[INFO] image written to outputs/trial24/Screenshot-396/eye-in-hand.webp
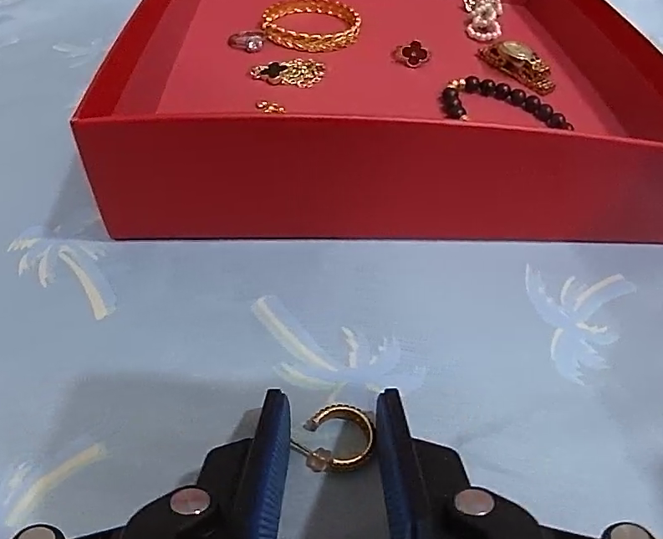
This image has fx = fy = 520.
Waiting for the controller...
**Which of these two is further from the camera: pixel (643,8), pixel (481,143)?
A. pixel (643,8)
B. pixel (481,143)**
A.

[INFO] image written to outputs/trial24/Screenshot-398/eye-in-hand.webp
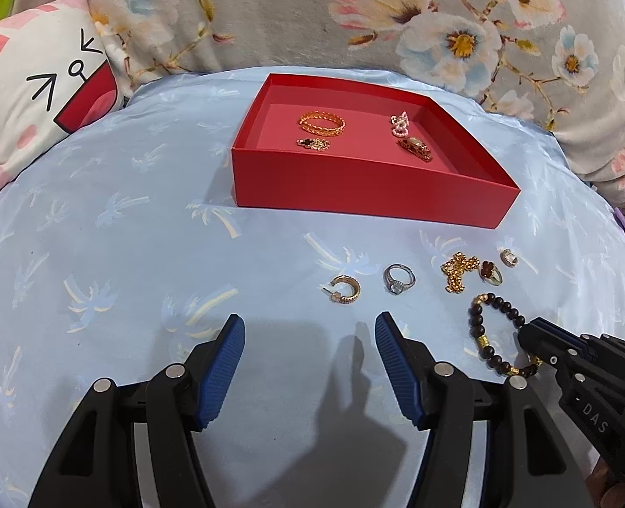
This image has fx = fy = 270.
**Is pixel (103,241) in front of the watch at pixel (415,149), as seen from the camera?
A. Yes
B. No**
A.

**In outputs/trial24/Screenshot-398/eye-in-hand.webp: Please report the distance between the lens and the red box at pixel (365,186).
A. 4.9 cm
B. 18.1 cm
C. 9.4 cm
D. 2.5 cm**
B.

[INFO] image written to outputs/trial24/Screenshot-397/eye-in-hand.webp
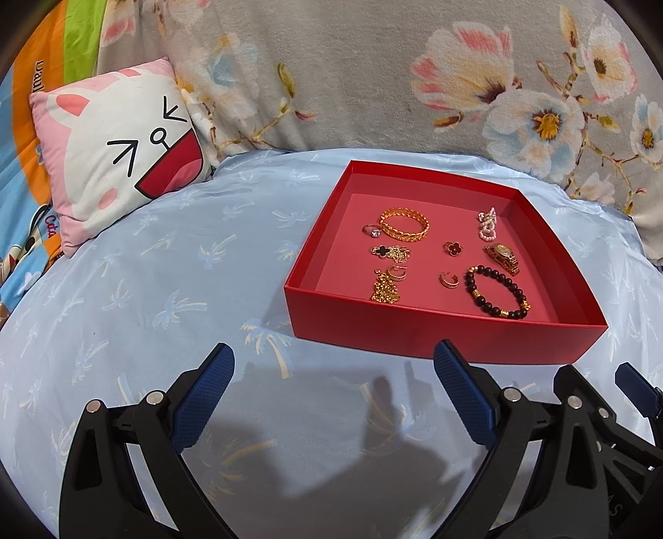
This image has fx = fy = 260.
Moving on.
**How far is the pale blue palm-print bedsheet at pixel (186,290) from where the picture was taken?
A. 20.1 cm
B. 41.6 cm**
A.

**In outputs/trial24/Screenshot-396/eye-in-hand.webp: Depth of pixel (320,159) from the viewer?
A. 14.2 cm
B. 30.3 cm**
A.

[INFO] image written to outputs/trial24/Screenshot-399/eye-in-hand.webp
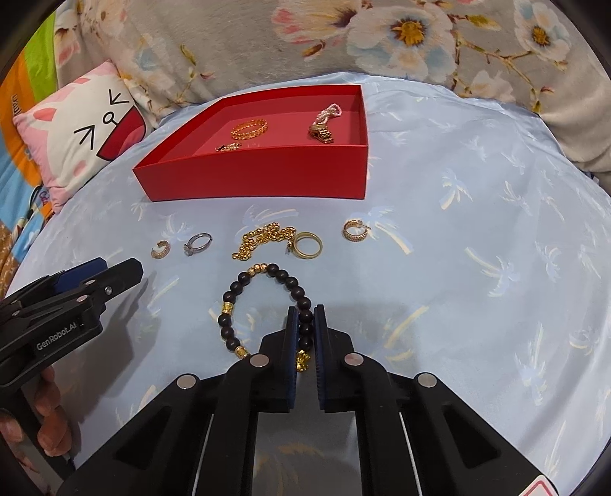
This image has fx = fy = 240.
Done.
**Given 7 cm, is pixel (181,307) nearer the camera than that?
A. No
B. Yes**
A.

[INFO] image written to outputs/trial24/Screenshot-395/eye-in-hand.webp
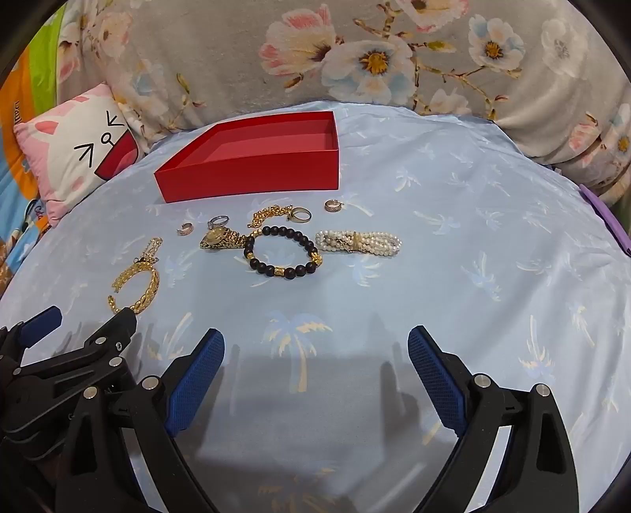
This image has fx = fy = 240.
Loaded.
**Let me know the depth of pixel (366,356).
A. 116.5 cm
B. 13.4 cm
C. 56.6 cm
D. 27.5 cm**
B.

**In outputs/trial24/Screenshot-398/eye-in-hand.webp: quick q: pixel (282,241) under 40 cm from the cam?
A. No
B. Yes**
B.

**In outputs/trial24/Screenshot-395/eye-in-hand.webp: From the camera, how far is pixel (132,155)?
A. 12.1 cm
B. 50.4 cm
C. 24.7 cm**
B.

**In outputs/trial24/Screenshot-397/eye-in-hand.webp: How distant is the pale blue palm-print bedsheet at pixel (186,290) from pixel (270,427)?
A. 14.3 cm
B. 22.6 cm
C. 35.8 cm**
A.

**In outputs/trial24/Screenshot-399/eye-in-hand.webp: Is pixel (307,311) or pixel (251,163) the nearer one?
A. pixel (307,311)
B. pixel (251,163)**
A.

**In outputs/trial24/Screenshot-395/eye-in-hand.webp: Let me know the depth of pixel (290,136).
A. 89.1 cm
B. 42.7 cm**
B.

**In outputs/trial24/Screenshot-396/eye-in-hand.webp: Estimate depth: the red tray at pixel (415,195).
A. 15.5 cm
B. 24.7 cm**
A.

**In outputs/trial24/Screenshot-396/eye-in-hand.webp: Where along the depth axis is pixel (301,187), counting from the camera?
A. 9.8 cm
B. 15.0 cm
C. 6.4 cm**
B.

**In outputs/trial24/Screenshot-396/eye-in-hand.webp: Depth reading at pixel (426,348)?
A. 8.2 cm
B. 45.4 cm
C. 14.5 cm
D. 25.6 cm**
C.

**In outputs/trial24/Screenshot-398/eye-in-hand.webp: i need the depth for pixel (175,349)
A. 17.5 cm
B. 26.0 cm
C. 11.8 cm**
C.

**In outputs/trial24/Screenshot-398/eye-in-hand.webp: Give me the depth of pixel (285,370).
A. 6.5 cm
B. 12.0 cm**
B.

